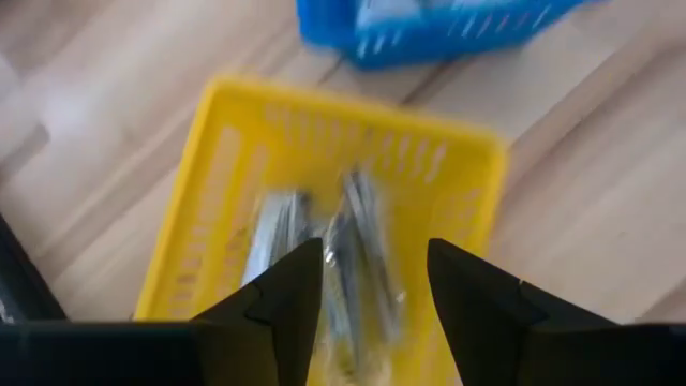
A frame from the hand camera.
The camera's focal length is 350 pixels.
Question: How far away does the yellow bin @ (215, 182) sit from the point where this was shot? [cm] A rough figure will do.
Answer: 15

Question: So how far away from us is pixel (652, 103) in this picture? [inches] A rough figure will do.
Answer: 6

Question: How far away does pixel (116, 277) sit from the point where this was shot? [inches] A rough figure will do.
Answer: 7

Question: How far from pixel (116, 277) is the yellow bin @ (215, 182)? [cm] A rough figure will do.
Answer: 10

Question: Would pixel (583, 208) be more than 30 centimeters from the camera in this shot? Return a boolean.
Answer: false

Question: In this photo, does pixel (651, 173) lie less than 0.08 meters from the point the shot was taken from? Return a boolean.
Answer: false

